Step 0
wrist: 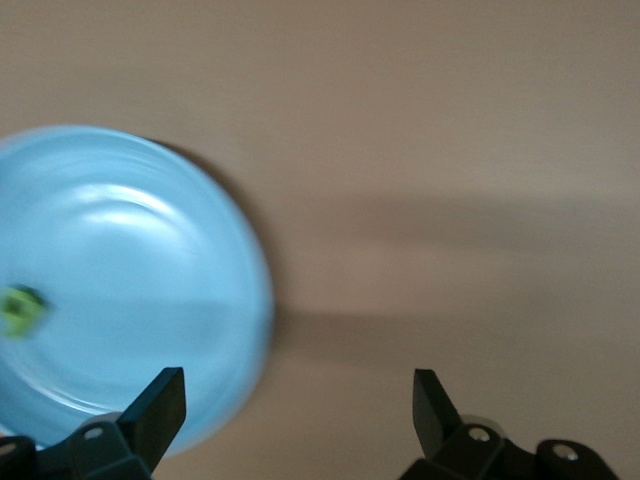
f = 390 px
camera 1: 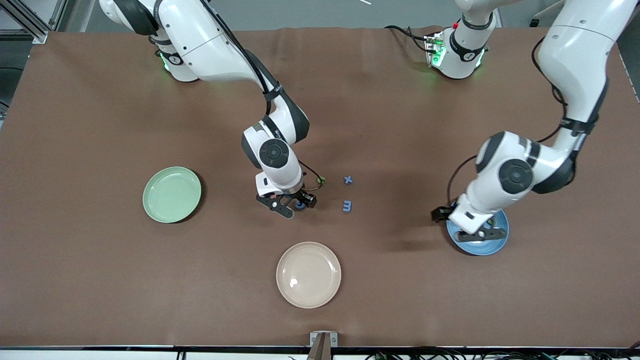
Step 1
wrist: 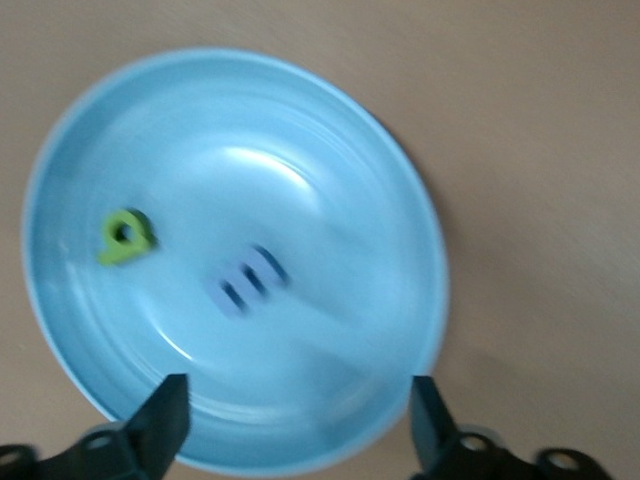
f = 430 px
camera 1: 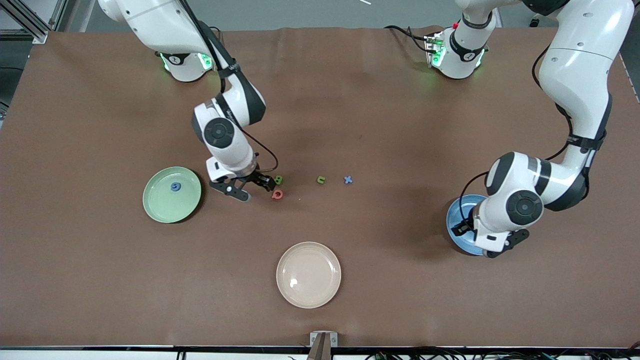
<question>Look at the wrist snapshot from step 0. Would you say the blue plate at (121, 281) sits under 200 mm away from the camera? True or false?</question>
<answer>false</answer>
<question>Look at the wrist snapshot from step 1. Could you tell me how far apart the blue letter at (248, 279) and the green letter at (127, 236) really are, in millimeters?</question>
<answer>67</answer>
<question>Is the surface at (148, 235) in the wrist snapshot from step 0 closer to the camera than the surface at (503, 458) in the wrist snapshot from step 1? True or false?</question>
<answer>false</answer>
